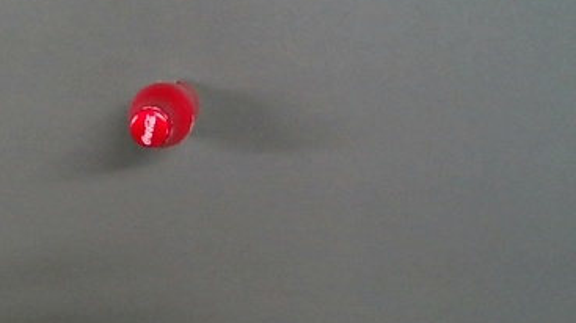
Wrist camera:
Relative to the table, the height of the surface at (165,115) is 173 mm.
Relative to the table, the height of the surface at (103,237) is 0 mm.
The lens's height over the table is 593 mm.
